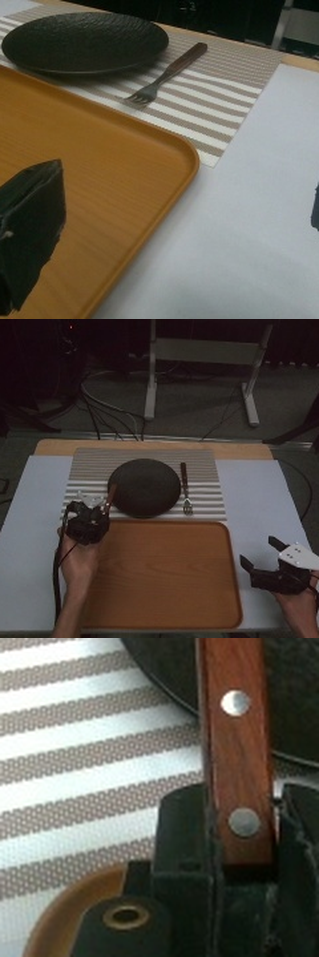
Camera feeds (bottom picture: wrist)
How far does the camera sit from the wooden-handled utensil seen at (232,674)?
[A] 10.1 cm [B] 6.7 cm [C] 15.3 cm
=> [A]
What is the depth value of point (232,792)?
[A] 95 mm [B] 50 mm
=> [A]
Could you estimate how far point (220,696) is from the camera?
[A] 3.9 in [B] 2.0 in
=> [A]
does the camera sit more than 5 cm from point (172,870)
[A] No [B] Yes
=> [B]
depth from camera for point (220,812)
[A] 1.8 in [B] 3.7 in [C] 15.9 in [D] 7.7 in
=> [B]
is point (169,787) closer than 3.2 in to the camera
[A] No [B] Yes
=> [A]
